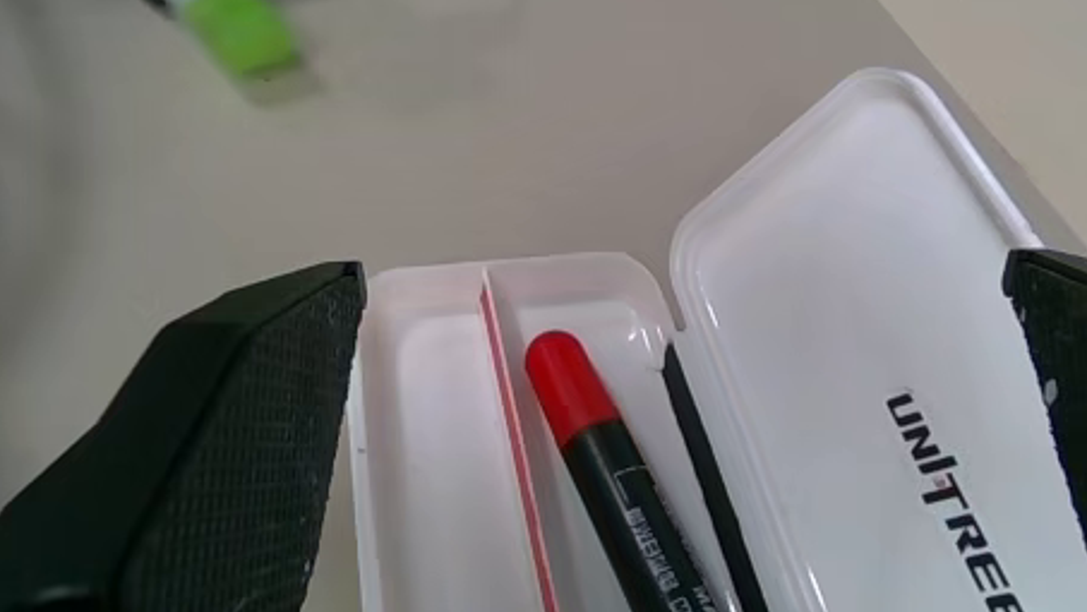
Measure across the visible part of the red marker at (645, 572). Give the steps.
Actual size ~ 1.7 cm
Edge pixels: (621, 584), (688, 553)
Size in the image = sqrt((688 - 621)**2 + (584 - 553)**2) = 74 px
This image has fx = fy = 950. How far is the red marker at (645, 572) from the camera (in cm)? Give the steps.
Depth = focal length * actual size / size in the image = 950 * 1.7 / 74 = 21.8 cm
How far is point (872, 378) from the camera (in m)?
0.223
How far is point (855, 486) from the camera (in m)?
0.219
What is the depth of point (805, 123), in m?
0.254
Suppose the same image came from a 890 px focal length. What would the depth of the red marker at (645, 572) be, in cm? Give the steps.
Depth = focal length * actual size / size in the image = 890 * 1.7 / 74 = 20.4 cm
